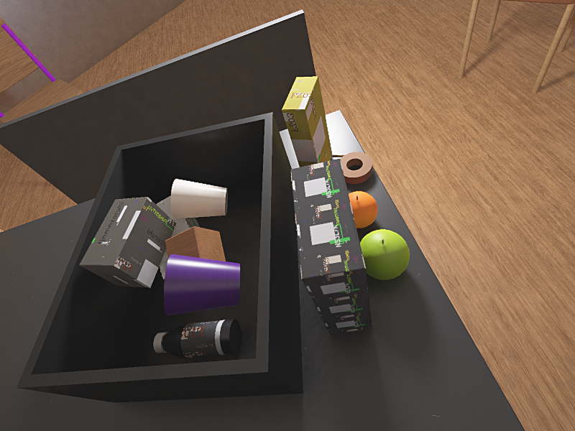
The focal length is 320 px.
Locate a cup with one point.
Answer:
[200, 284]

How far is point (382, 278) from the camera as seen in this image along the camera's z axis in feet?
1.580

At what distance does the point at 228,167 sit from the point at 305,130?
7.01 inches

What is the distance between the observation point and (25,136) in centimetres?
93.7

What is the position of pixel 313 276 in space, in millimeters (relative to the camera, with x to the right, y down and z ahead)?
(25, 60, 321)

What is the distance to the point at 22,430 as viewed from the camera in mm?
517

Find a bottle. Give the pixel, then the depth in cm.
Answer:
[200, 339], 47.6 cm

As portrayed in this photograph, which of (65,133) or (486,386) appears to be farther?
(65,133)

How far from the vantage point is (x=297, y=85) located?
1.794 feet

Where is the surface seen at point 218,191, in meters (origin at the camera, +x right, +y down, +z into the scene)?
(-0.114, -0.040, 0.538)

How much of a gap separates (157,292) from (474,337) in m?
1.078

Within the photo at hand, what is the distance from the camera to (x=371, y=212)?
1.758 ft

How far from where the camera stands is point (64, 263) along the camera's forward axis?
704mm

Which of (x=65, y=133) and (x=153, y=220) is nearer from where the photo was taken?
(x=153, y=220)

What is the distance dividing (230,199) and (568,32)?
83.97 inches

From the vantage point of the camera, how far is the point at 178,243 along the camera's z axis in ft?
1.502

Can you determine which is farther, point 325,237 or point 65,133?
point 65,133

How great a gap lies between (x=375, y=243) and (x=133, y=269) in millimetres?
350

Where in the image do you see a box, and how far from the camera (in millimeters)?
[130, 243], 460 millimeters

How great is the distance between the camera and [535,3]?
2116 millimetres
